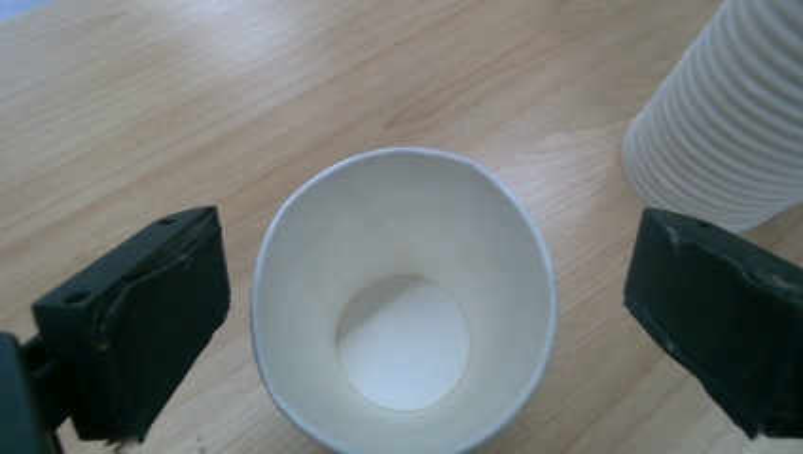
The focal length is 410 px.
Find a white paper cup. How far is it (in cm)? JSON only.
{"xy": [406, 297], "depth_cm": 17.6}
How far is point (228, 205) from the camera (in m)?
0.197
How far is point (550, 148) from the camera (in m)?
0.206
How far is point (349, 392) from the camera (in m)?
0.148
